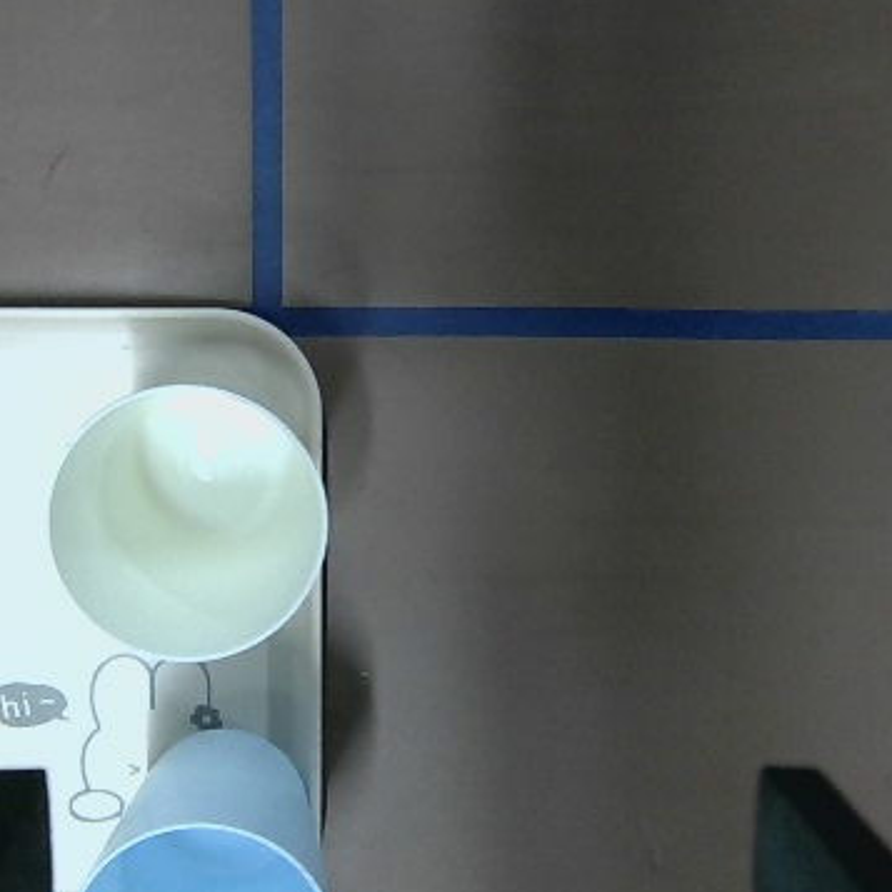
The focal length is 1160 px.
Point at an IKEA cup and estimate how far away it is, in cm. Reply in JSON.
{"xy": [208, 870], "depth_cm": 40.8}
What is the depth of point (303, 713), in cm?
40.5
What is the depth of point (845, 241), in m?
0.38
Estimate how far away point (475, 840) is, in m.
0.41
